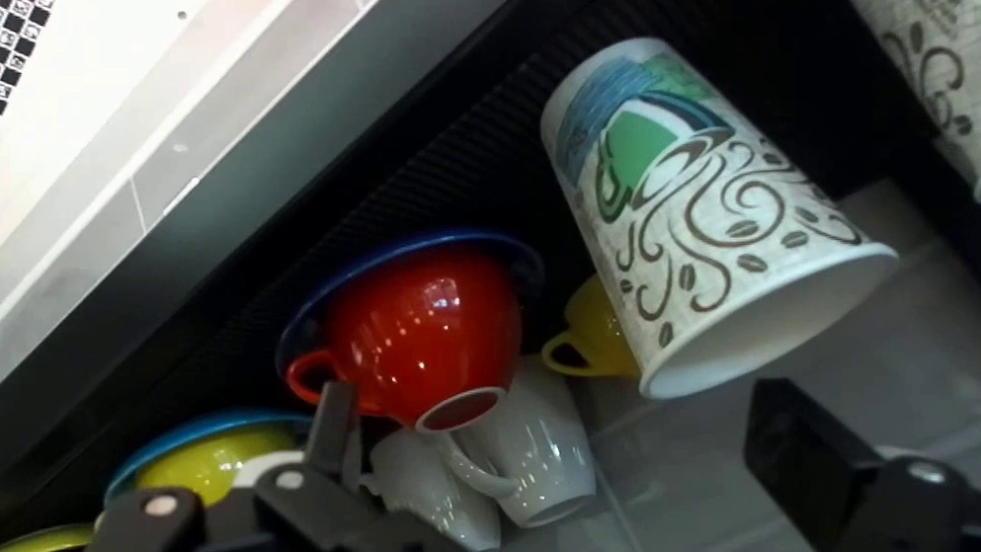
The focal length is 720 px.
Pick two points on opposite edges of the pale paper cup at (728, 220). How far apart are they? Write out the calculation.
True size: about 12.2 cm
Opposite edges: (657, 39), (782, 355)
Size in the image = sqrt((782 - 657)^2 + (355 - 39)^2) = 340 px
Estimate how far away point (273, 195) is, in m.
0.28
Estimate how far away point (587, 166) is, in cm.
25.5
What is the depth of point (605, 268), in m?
0.25
